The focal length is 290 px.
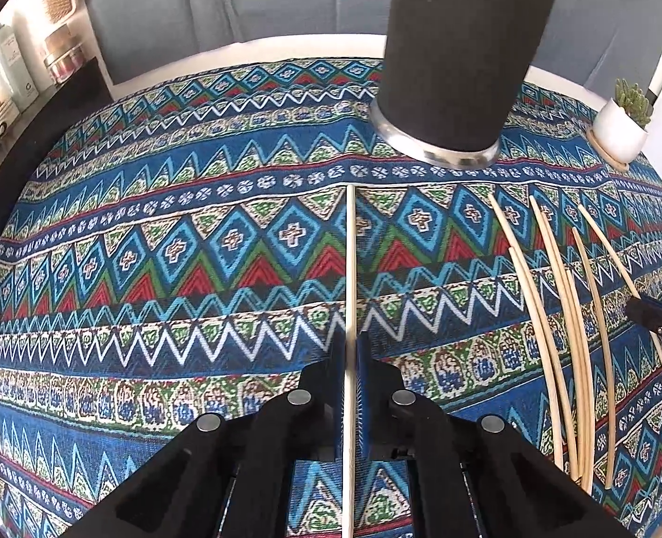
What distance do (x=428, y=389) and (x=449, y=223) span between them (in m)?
0.097

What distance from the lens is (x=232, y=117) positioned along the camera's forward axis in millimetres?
218

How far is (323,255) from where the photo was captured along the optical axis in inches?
5.98

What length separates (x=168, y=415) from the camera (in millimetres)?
111

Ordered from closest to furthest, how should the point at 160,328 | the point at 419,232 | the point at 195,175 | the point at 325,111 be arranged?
the point at 160,328, the point at 419,232, the point at 195,175, the point at 325,111

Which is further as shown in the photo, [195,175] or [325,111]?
[325,111]

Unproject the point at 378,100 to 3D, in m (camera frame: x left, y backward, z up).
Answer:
(-0.036, -0.198, 0.133)

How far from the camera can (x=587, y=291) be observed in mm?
140

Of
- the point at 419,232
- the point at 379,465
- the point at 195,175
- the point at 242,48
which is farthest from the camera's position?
the point at 242,48

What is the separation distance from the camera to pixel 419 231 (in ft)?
0.524

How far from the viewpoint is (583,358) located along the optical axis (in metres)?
0.116

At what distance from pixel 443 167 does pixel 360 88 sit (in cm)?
12.2

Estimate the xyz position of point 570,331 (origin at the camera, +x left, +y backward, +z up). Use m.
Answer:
(-0.141, -0.125, -0.037)

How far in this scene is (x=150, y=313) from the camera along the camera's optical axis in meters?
0.135

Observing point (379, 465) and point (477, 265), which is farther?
point (477, 265)

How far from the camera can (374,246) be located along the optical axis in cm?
15.5

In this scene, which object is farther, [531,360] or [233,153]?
[233,153]

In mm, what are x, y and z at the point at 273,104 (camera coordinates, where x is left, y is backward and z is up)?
(54, -227, 148)

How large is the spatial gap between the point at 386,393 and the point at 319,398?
2.1 centimetres

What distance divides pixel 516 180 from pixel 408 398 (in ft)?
0.648

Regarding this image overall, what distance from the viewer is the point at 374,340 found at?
13.1 cm

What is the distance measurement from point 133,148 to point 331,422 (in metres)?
0.274

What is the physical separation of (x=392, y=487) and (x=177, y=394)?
108mm
